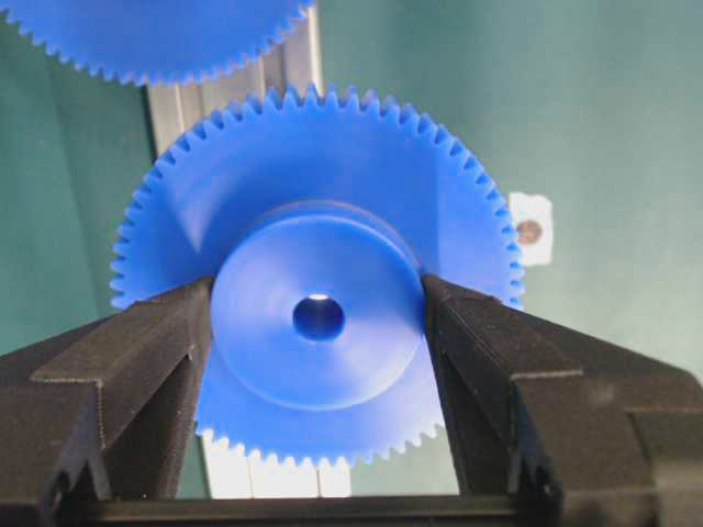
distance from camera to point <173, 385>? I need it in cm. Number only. 13.9
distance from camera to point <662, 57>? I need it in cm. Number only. 27.5
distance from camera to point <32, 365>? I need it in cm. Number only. 10.3
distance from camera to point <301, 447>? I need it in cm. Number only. 17.1
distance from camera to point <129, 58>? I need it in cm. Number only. 22.9
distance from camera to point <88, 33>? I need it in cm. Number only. 22.7
